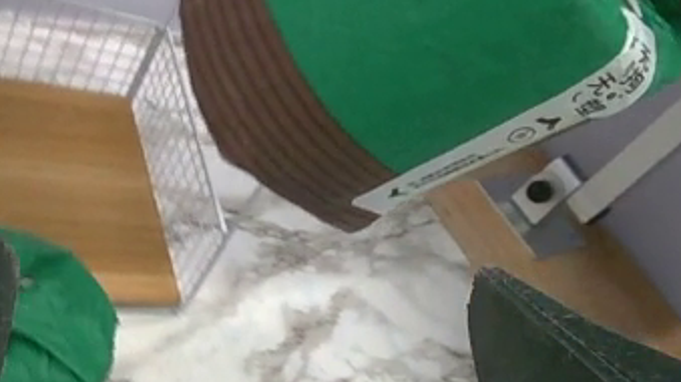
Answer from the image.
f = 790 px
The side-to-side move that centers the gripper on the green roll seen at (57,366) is 77 millimeters to the left.
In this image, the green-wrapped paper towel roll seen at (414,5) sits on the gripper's right.
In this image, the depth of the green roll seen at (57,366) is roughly 312 millimeters.
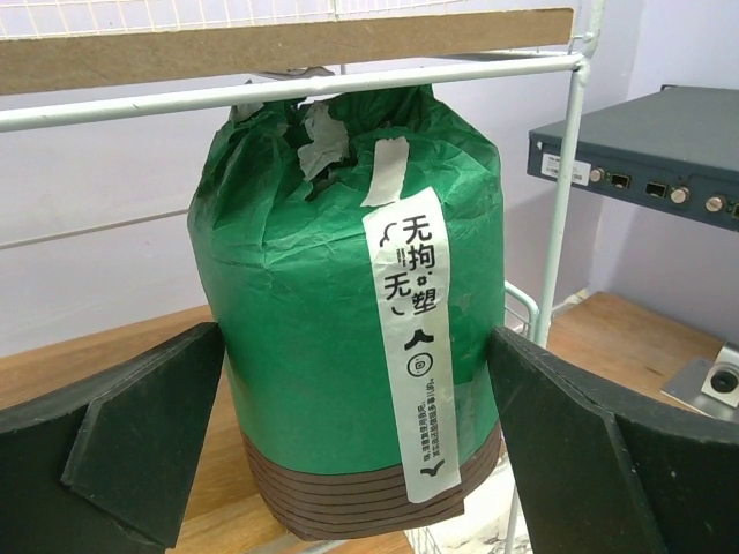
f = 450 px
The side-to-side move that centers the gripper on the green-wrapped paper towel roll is 14 millimeters to the left.
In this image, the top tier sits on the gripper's left.
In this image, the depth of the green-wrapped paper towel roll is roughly 102 millimeters.
